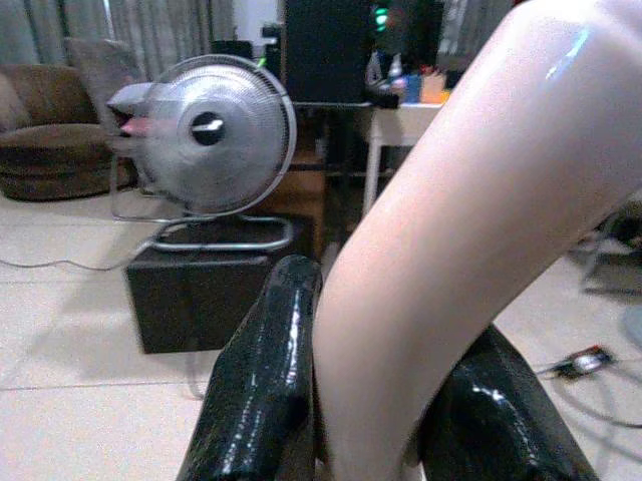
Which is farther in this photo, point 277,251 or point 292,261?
point 277,251

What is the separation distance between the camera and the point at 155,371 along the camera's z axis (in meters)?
1.00

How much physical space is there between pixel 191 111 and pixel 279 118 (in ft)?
0.68

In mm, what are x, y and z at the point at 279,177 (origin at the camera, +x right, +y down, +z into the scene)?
(-97, -139, 973)

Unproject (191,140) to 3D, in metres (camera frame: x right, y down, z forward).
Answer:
(-0.303, -0.224, 0.953)

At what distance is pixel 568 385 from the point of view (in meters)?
1.02

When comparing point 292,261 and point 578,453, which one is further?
point 292,261

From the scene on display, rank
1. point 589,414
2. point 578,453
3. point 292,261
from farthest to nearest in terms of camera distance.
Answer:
point 589,414 > point 292,261 > point 578,453

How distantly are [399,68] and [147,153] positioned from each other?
779 millimetres

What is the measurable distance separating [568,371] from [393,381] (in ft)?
4.01

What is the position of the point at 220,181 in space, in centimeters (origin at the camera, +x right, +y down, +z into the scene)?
(-23.9, -13.0, 97.5)

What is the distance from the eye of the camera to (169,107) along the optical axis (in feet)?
3.14

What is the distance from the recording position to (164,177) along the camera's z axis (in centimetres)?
97.5

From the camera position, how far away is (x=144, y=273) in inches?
36.88

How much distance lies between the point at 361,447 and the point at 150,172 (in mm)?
1017

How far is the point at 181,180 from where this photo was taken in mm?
975

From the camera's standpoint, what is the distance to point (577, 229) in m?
0.06

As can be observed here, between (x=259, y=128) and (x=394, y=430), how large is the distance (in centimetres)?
95.7

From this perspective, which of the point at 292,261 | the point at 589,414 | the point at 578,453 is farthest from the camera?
the point at 589,414

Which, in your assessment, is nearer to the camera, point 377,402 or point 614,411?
point 377,402

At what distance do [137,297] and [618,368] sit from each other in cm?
126.5

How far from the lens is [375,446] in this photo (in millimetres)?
63

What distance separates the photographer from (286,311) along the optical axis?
6.4 cm
